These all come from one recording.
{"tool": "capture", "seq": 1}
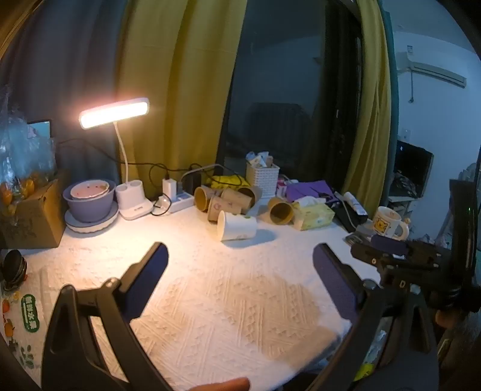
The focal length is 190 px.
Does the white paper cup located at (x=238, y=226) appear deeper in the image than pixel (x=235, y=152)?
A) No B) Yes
A)
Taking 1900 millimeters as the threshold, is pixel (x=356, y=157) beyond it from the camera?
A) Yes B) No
B)
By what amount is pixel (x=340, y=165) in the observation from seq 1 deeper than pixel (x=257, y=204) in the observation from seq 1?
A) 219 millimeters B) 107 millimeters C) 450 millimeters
C)
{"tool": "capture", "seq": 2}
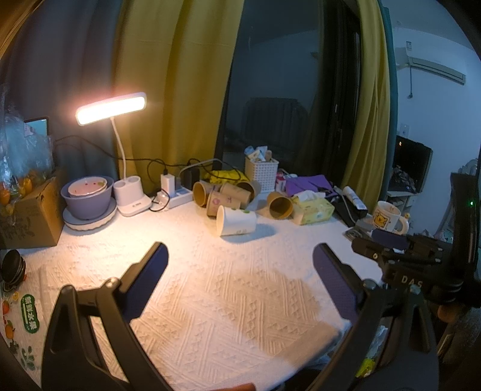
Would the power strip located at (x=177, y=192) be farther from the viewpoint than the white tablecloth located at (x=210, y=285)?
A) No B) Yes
B)
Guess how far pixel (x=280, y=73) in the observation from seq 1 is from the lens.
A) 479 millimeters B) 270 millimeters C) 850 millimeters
C)
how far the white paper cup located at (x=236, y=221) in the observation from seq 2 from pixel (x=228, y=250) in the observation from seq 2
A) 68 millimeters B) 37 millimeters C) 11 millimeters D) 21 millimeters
A)
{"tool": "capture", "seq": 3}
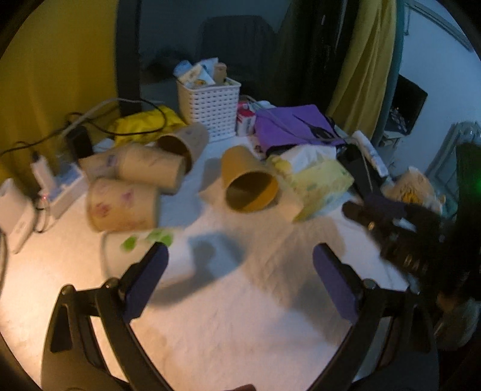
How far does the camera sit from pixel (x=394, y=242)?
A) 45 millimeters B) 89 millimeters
B)
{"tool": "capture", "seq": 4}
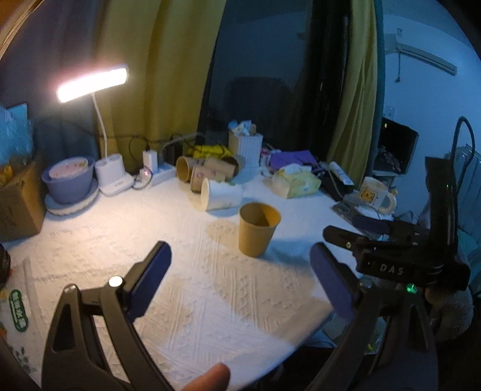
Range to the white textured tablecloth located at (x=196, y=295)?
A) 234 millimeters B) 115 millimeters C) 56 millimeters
A)
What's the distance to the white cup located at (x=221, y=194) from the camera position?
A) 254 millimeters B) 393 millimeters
B)
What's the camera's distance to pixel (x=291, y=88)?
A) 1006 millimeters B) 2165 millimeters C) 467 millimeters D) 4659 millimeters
A)
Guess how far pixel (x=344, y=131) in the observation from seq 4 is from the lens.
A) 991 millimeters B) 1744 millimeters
A)
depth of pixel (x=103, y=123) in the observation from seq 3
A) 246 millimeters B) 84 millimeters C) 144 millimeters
A)
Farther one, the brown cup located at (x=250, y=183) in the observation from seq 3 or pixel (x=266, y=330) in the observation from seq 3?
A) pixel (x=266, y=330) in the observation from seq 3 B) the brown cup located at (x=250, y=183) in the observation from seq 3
B)
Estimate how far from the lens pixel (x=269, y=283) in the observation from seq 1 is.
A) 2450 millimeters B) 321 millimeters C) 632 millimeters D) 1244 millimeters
B)
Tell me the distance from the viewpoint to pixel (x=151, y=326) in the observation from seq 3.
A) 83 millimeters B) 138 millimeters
B)
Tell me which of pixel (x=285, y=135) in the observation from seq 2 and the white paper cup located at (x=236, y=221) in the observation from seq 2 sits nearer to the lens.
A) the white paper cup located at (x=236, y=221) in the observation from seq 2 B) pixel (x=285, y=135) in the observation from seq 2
A)
